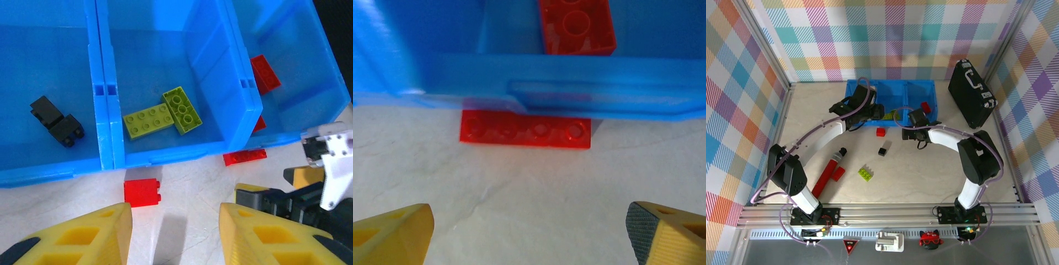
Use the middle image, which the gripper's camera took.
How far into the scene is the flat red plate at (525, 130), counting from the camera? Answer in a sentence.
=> The flat red plate at (525, 130) lies at roughly 10.2 centimetres from the camera.
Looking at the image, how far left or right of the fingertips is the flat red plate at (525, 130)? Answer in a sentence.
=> The arm's lateral step to align the jaws with the flat red plate at (525, 130) is 0.2 centimetres to the left.
